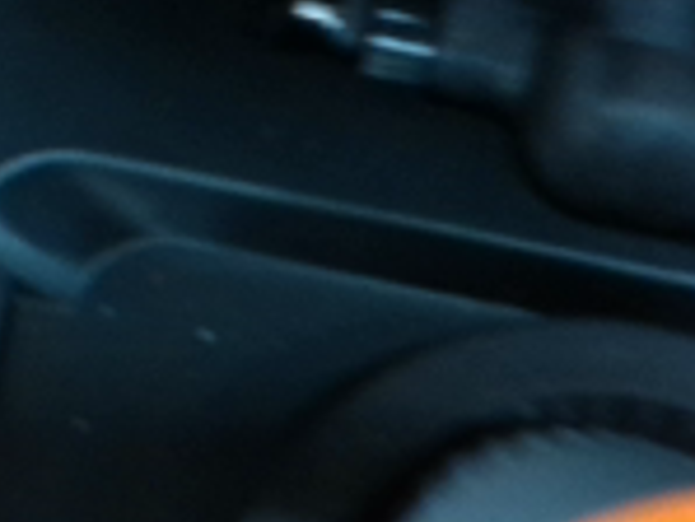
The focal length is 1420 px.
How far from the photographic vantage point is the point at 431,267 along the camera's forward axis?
0.111 m

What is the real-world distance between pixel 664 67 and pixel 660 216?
0.011 meters

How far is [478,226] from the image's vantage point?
0.107m

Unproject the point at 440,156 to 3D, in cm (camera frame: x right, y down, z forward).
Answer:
(0.7, -0.8, 10.8)

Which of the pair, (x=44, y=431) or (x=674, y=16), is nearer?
(x=674, y=16)

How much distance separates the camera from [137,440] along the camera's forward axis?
106 millimetres

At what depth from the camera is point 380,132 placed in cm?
10.8

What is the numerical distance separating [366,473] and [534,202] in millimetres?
24

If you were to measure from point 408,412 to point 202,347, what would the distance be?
0.017m

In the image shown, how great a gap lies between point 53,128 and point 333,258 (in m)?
0.024

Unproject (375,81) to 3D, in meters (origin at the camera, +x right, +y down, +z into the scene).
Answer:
(0.002, -0.014, 0.109)

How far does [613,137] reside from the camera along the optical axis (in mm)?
107

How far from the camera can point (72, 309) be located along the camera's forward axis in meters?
0.108

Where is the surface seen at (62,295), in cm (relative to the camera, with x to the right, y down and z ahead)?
(-2.2, 0.3, 10.8)

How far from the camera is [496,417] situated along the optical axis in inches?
4.07

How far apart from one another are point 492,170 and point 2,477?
1.69 inches

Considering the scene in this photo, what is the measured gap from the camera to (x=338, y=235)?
0.108 metres

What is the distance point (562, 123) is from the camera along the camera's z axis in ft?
0.354

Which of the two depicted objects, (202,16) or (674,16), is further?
(202,16)

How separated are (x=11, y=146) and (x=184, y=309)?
0.061ft
